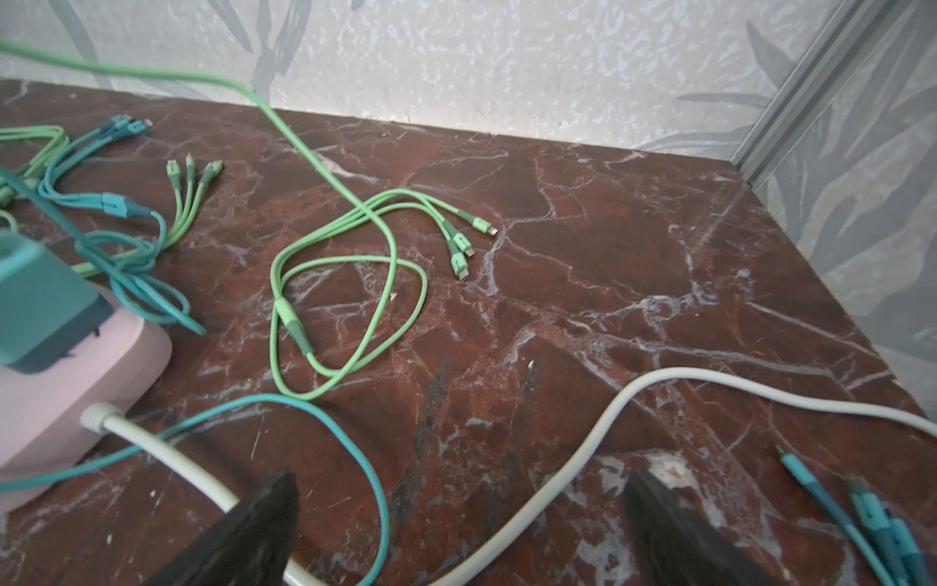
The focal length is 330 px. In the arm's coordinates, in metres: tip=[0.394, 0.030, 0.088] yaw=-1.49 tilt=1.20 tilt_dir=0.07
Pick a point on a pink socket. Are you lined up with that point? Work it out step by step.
Pink socket: pixel (76, 386)
Where the gripper would land if it went straight down: (444, 532)
Error right in the image: about -0.169 m
Error up in the image: about 0.046 m
Image right, in the arm's axes = (cos(yaw), sin(yaw)) = (cos(-1.49), sin(-1.49)) = (0.081, -0.997)
Image up, in the arm's axes = (-sin(yaw), cos(yaw)) = (0.997, 0.081)
Move = error right * image right + error up * image up = -0.169 * (0.081, -0.997) + 0.046 * (0.997, 0.081) = (0.032, 0.172) m
New position = tip + move = (0.394, 0.030) + (0.032, 0.172) = (0.426, 0.202) m
Length of the move = sqrt(0.032^2 + 0.172^2) = 0.175 m
Lined up (within 0.02 m)? 0.175 >= 0.02, so no
